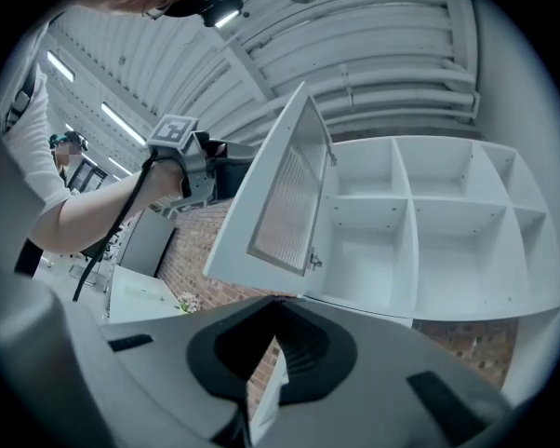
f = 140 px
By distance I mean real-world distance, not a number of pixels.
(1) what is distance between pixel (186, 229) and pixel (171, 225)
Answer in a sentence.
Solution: Pixel (171, 225) lies at a distance from pixel (186, 229) of about 33 centimetres.
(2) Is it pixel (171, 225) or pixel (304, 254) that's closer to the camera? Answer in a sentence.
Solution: Of pixel (171, 225) and pixel (304, 254), the shallower in depth is pixel (304, 254).
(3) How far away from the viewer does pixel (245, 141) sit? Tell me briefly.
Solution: Looking through the camera, pixel (245, 141) is about 141 centimetres away.
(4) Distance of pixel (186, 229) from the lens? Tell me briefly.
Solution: In camera coordinates, pixel (186, 229) has a depth of 162 centimetres.
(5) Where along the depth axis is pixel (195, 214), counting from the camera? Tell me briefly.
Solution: Measured from the camera, pixel (195, 214) is 165 centimetres away.
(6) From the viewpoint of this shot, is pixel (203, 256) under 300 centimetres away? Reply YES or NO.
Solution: YES
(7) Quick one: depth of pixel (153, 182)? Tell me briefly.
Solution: The distance between the lens and pixel (153, 182) is 18 centimetres.
